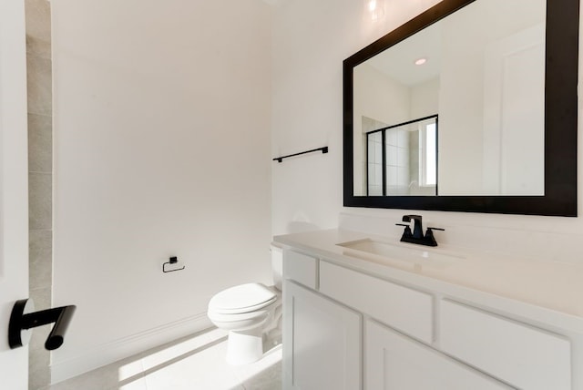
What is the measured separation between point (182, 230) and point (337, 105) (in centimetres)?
143

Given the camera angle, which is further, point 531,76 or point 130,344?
point 130,344

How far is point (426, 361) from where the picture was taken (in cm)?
71

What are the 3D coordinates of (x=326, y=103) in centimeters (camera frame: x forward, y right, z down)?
(172, 25, -65)

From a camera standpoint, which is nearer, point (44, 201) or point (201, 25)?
point (44, 201)

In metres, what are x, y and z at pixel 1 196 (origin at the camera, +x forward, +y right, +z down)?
(0.42, -0.50, 0.00)

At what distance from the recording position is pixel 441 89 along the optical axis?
114cm

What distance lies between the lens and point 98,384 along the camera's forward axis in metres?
1.38

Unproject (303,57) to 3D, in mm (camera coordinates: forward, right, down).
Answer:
(1899, 96, -1073)

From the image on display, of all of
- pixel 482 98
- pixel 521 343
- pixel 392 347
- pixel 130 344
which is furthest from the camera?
pixel 130 344

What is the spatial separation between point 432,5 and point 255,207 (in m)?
1.74

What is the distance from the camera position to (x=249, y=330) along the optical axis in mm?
1556

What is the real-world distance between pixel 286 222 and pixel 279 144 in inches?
27.5

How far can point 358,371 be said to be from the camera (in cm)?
89

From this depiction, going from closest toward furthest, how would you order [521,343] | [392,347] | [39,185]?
1. [521,343]
2. [392,347]
3. [39,185]

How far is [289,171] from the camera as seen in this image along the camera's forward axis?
6.73 feet

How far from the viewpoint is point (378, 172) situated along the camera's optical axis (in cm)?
142

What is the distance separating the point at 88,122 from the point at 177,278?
3.81 feet

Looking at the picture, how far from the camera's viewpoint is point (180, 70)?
1.79 metres

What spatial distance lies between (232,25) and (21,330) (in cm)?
230

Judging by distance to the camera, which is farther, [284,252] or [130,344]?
[130,344]

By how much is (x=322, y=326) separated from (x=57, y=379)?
160cm

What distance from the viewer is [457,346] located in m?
0.65
